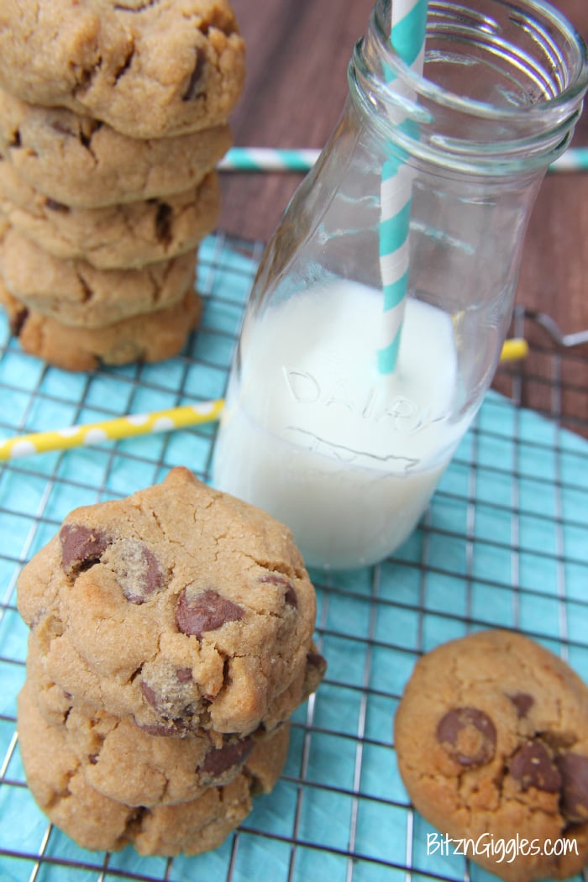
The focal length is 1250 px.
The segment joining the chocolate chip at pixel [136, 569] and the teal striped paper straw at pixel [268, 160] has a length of 0.20 m.
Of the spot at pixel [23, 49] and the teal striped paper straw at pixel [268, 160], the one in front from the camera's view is the spot at pixel [23, 49].
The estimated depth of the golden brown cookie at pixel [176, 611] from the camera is 0.24 m.
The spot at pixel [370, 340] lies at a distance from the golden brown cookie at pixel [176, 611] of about 0.07 m.
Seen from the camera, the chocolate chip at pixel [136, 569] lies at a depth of 0.25 m.
